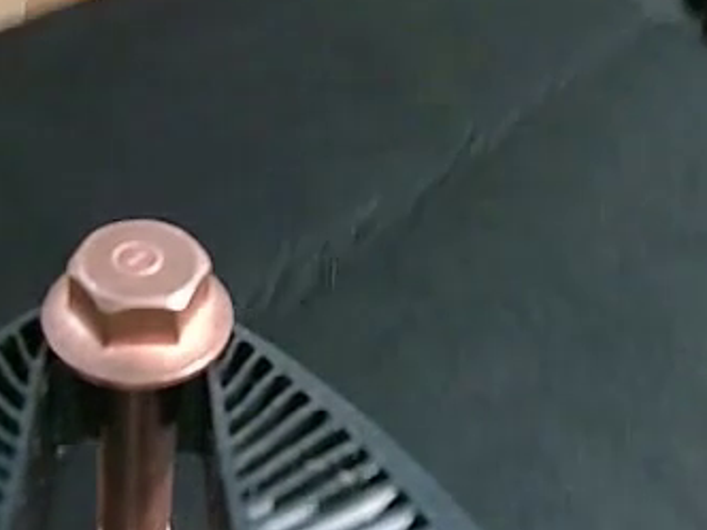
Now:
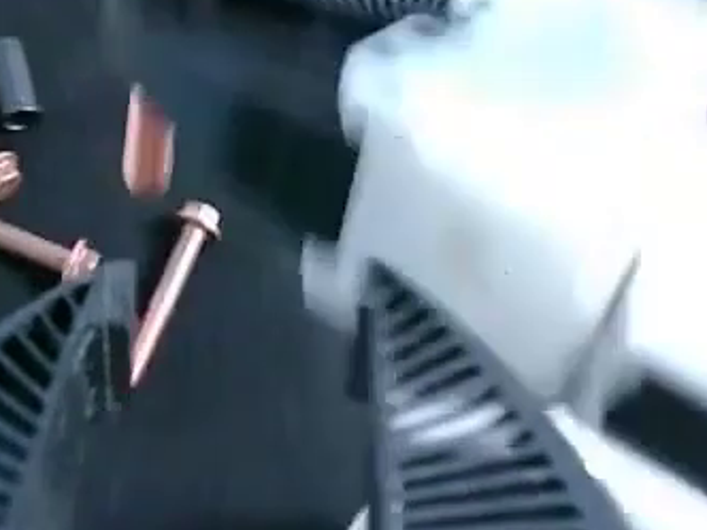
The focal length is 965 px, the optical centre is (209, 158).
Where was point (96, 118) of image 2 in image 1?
hidden
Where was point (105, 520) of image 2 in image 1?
out of view
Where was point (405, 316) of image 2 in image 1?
on the gripper
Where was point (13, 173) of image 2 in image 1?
hidden
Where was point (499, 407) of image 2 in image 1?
on the gripper
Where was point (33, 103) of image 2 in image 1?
hidden
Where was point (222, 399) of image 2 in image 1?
out of view
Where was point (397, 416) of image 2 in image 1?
on the gripper
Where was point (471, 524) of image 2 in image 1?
on the gripper
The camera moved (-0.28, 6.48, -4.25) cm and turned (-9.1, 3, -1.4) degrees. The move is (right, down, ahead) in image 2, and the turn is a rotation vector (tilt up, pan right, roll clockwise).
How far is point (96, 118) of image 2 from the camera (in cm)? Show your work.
Same point in image 1: hidden, so can't triangulate
Depth ≈ 41.8 cm
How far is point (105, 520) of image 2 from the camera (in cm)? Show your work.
Same point in image 1: out of view, so can't triangulate
Depth ≈ 32.7 cm
